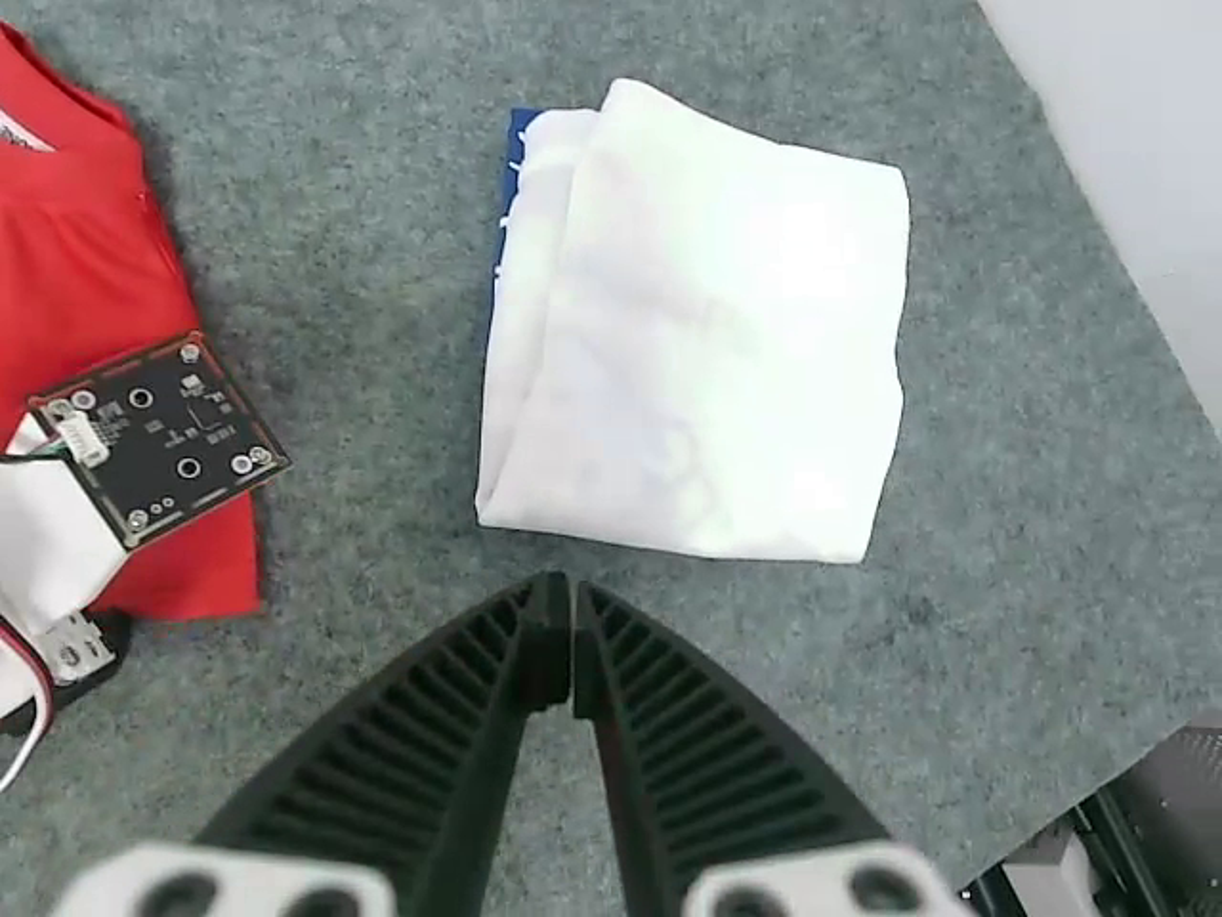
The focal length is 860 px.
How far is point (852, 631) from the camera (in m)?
0.35
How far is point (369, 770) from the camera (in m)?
0.09
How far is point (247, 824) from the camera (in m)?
0.08
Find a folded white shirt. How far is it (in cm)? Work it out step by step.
Location: (709, 325)
Edge pixels: (680, 553), (714, 118)
Apparent size = √((714 - 680)² + (553 - 118)²) = 436 px
Physical size ≈ 16.1 cm
Distance from the camera = focal length × physical size / apparent size = 860 × 16.1 / 436 = 31.8 cm
